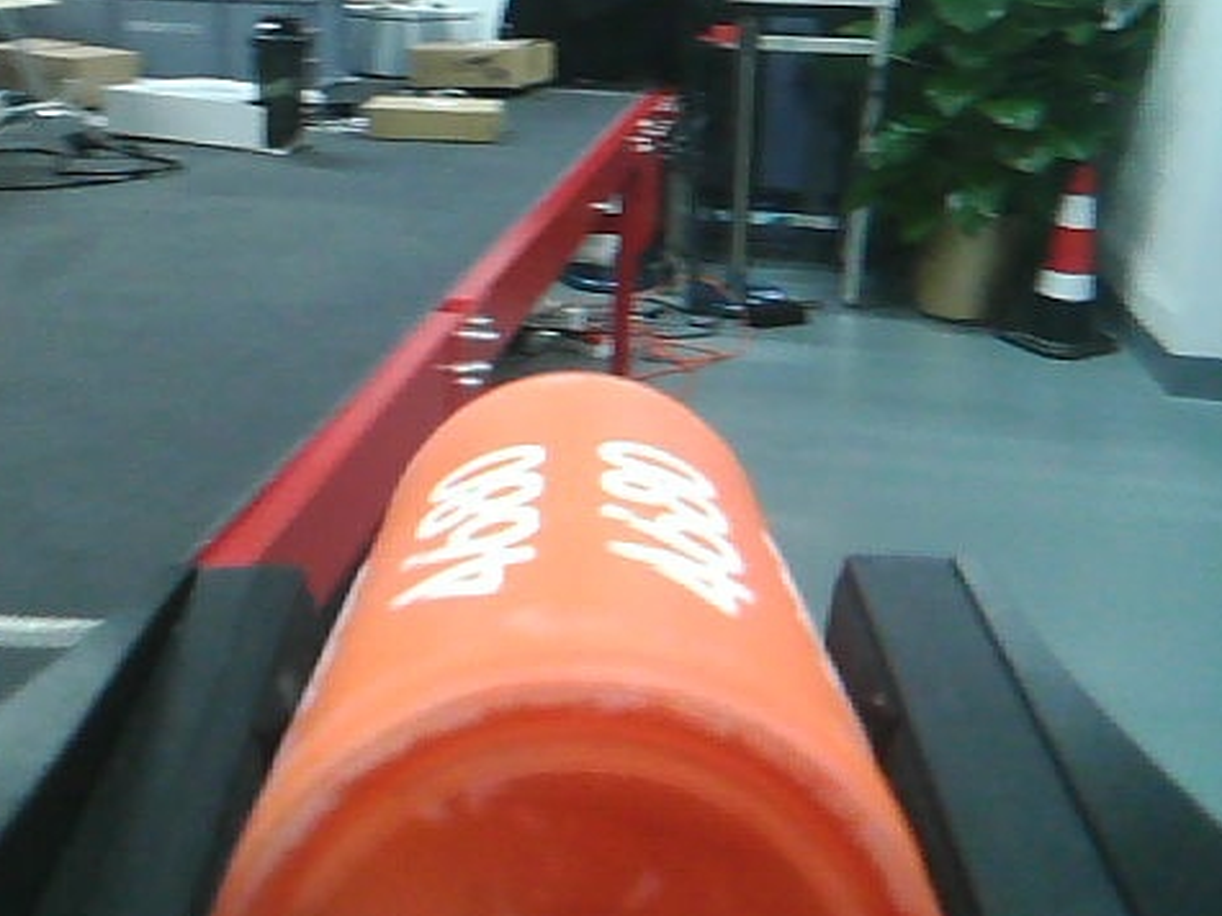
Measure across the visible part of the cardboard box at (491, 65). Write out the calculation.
True span: about 32.2 cm
Edge pixels: (410, 65), (554, 65)
Span in pixels = 554 - 410 = 144 px
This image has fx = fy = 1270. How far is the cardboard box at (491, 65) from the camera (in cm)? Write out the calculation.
Depth = focal length * true span / span in pixels = 1270 * 32.2 / 144 = 284.0 cm
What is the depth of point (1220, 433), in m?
2.952
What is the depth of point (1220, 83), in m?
3.080
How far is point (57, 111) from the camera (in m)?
2.206
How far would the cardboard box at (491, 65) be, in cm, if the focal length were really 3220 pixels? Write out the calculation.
Depth = focal length * true span / span in pixels = 3220 * 32.2 / 144 = 720.0 cm
